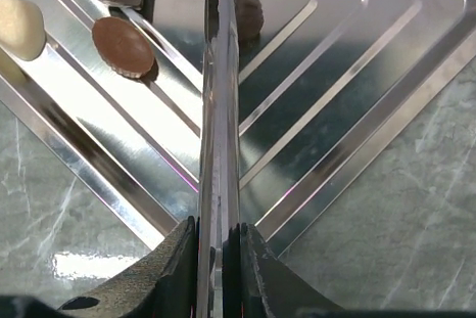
**Question:** If someone wants the gripper to back off from the chocolate at (122, 47), which way, left or right, should they move it in the camera's view?
**Answer:** right

**Question:** Pushing it away from the image centre, which direction does the ridged steel tray at (376, 17) go: left or right?
**Answer:** right

**Question:** If this photo were flipped vertically, would the chocolate at (122, 47) appear on the left or right side of the gripper?
**Answer:** left

